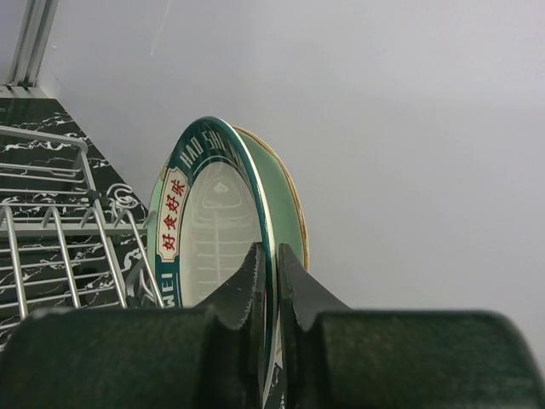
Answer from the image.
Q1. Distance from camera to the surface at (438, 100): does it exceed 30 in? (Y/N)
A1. N

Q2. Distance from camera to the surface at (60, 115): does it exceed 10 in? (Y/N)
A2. Y

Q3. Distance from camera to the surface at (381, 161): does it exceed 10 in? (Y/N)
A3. Y

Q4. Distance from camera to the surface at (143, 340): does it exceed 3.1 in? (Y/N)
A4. N

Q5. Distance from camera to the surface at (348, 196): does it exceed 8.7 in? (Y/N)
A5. Y

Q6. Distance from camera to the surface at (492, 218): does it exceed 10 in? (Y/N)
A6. Y

